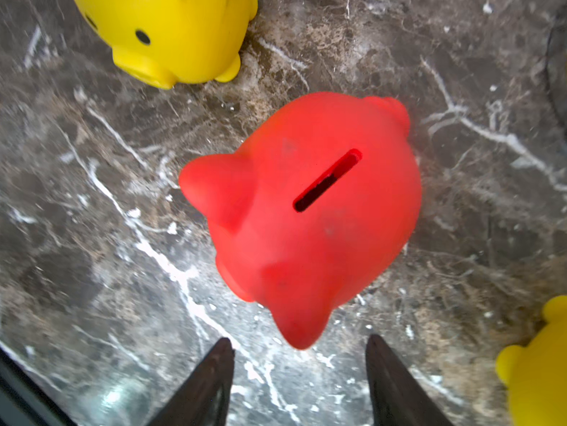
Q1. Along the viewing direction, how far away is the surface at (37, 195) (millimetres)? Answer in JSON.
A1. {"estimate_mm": 246}

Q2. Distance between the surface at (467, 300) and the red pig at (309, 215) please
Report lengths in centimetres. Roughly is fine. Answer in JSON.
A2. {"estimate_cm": 16}

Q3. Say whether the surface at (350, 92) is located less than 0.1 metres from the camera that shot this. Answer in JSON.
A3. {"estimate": false}

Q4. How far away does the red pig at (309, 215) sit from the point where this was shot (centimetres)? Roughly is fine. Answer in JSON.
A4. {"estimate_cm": 9}

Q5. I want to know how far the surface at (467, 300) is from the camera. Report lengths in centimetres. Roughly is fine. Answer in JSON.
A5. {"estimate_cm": 17}

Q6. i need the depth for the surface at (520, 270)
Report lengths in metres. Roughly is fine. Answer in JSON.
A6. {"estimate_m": 0.16}

